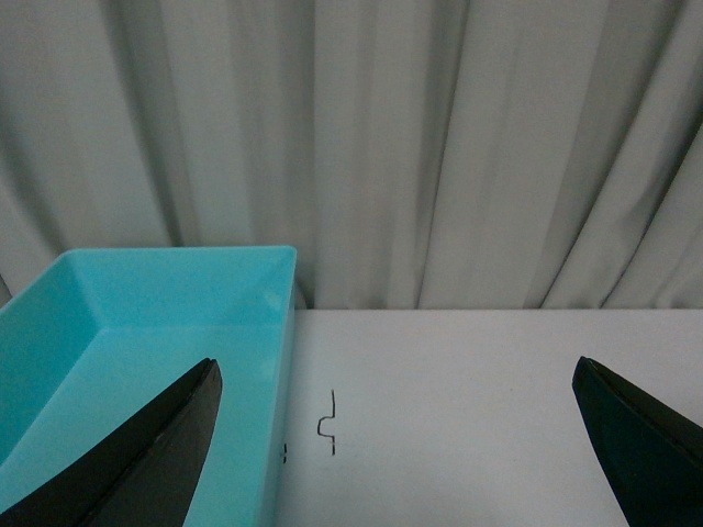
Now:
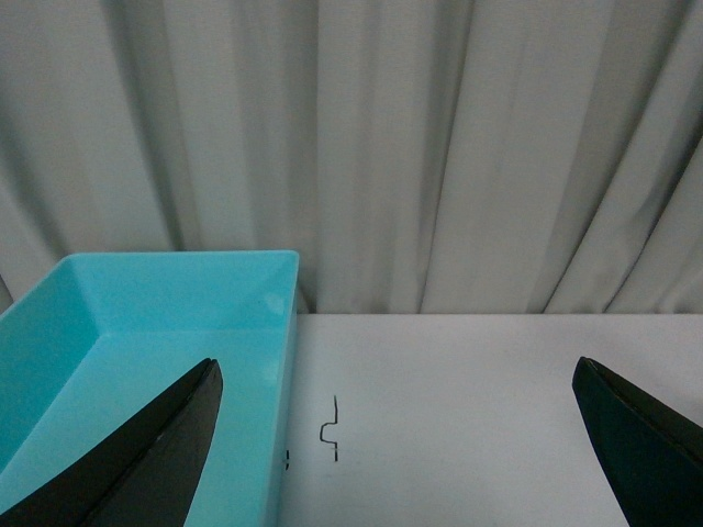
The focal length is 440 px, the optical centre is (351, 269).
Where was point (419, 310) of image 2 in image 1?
[416, 305]
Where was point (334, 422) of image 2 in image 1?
[331, 416]
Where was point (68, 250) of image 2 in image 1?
[67, 247]
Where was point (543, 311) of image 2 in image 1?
[540, 306]
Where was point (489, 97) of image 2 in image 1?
[485, 91]
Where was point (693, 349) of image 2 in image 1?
[690, 344]
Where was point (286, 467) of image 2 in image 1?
[283, 460]
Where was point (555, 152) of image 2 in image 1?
[551, 146]
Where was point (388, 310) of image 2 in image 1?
[386, 305]
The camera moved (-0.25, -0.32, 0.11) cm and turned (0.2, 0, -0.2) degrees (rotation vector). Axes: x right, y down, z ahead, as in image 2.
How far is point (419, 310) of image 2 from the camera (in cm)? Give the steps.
Same point in image 1: (416, 305)
Lens distortion: small
With the camera's turn undone = (416, 305) rotated by (-0.2, 0, 0.2) degrees = (416, 307)
Shift in x = 416 - 419 = -3 px, too small to triangulate
Estimated depth ≈ 53.7 cm
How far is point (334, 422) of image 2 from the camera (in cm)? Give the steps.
Same point in image 1: (331, 416)
Lens distortion: small
With the camera's turn undone = (331, 416) rotated by (-0.2, 0, 0.2) degrees = (330, 418)
Shift in x = 330 - 334 = -4 px, too small to triangulate
Estimated depth ≈ 40.0 cm
